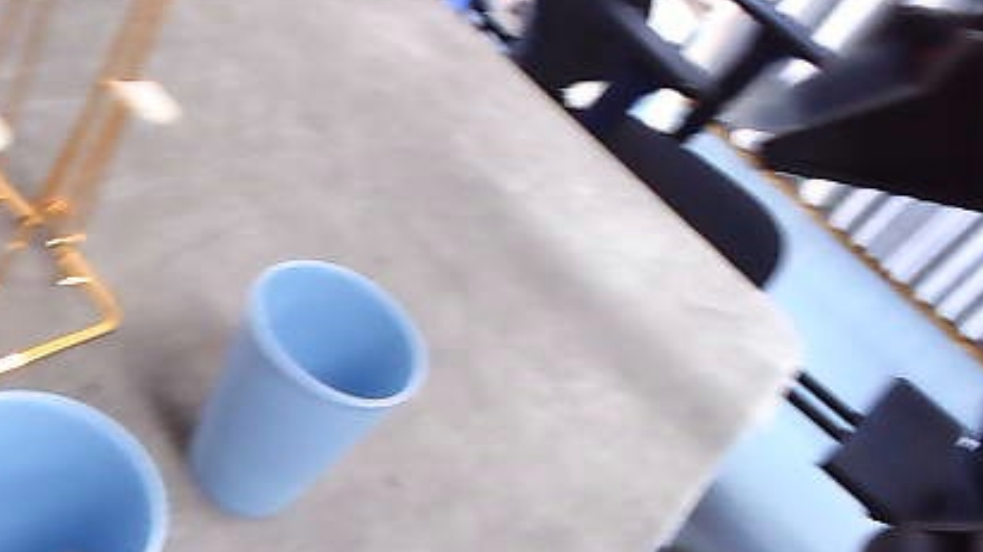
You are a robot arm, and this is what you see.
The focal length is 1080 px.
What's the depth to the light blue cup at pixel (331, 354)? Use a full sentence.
From the viewpoint of this photo, the light blue cup at pixel (331, 354) is 0.49m away.
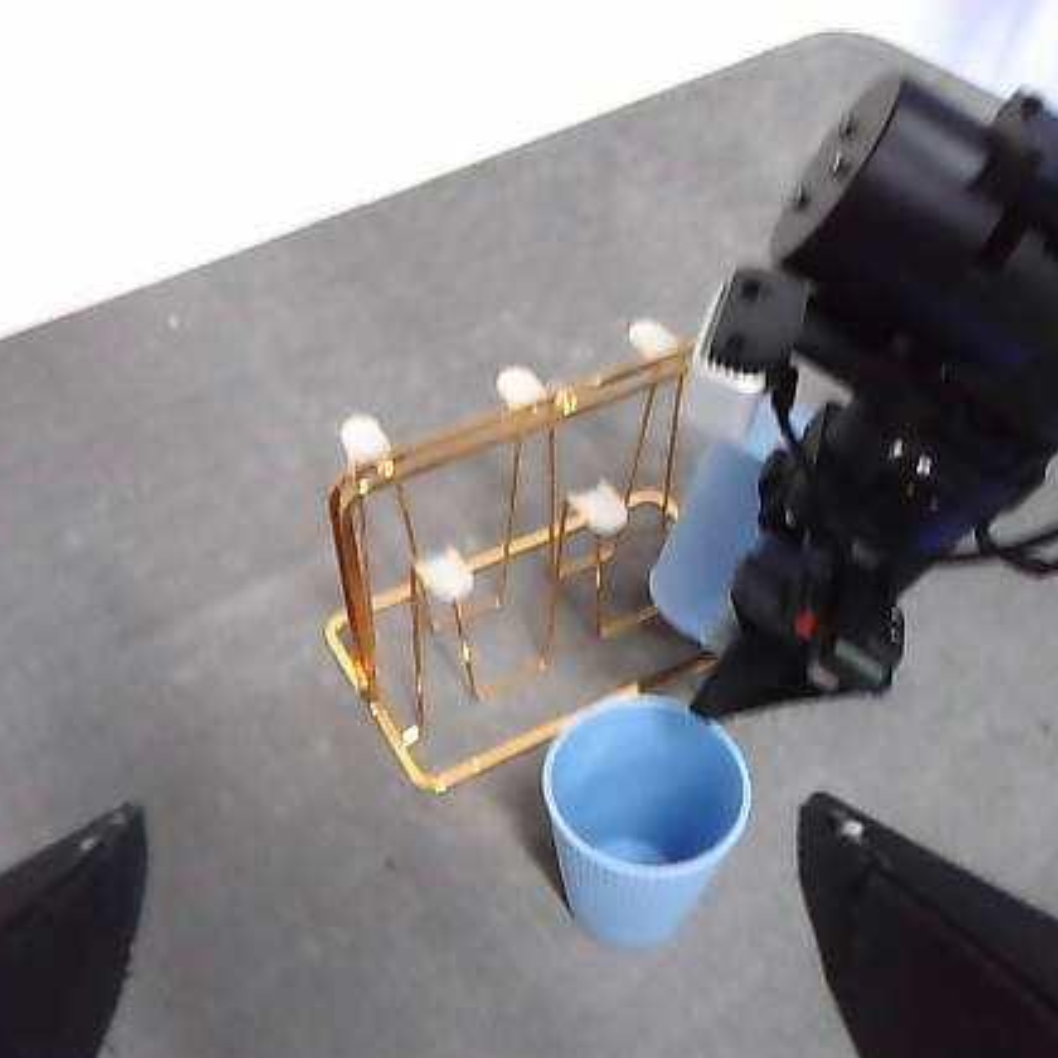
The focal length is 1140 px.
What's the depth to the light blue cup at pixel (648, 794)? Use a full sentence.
From the viewpoint of this photo, the light blue cup at pixel (648, 794) is 0.52m away.
